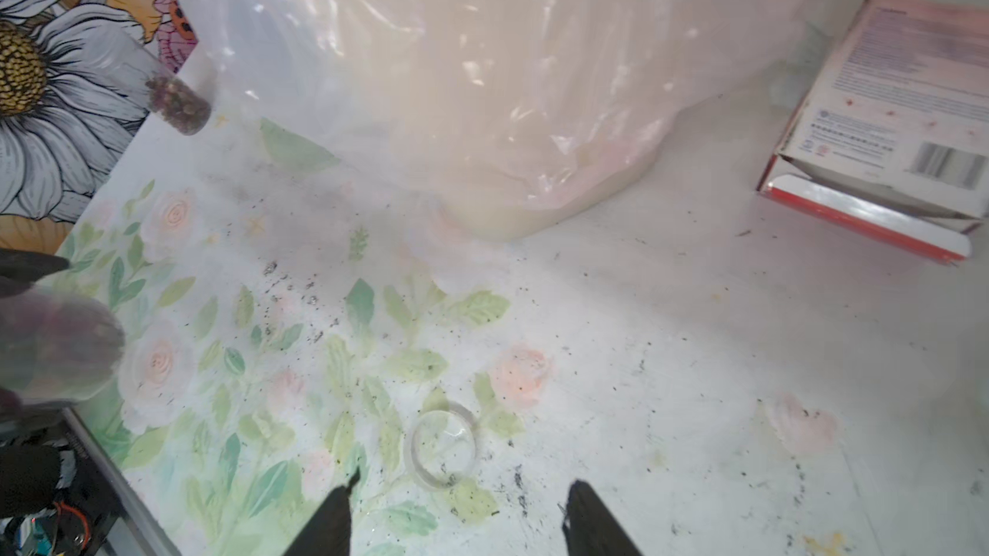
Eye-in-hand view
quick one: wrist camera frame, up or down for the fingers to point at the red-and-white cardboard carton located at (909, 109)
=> up
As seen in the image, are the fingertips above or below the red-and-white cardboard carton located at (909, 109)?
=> below
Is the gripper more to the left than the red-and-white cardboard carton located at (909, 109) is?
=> yes
